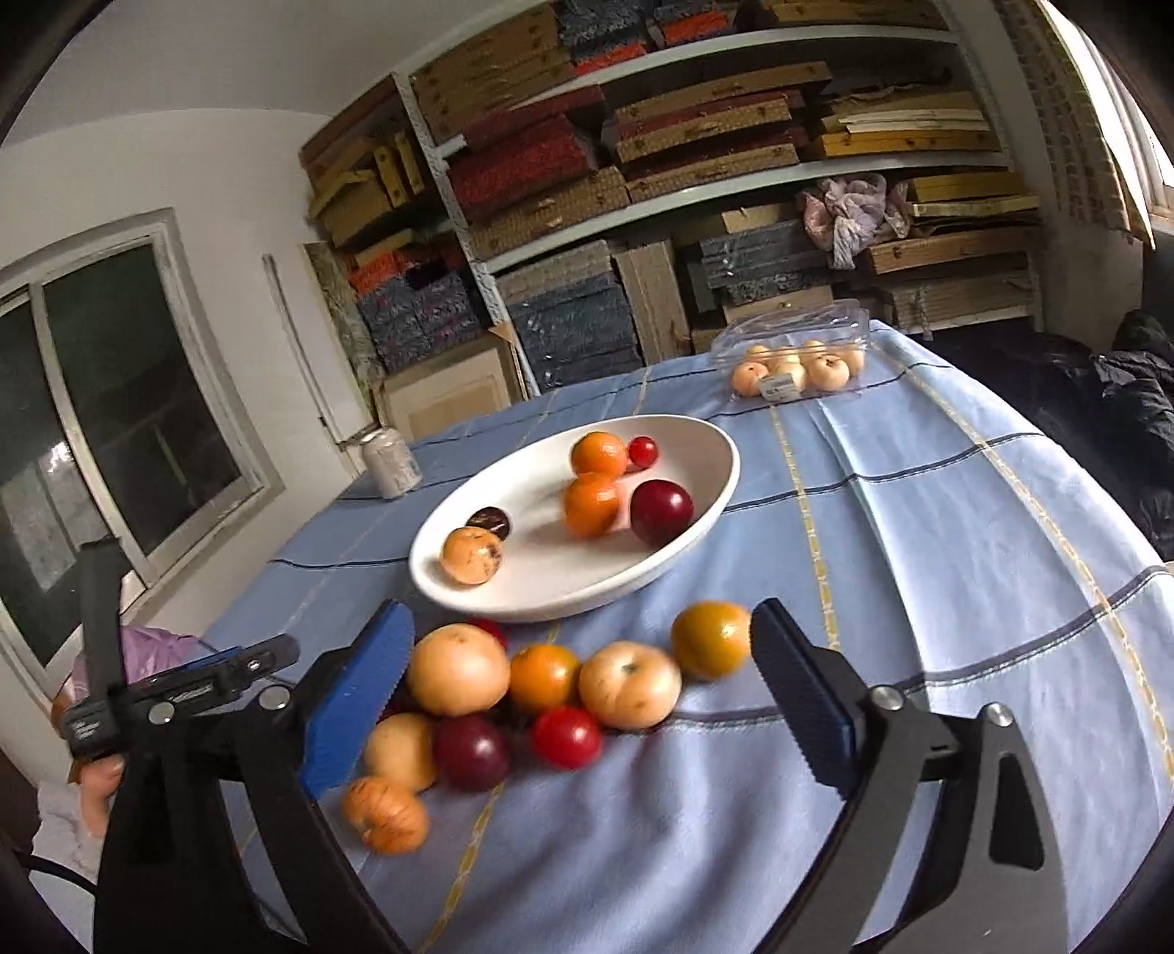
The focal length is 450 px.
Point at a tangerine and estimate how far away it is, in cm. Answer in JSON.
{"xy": [601, 452], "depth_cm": 35.9}
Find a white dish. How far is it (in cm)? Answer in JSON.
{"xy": [552, 574], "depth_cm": 30.2}
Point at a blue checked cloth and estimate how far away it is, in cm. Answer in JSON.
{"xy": [919, 597], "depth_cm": 17.5}
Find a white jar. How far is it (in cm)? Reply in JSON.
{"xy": [389, 459], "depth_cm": 56.4}
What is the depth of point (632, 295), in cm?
133.9
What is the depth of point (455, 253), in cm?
153.4
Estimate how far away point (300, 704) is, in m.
0.067
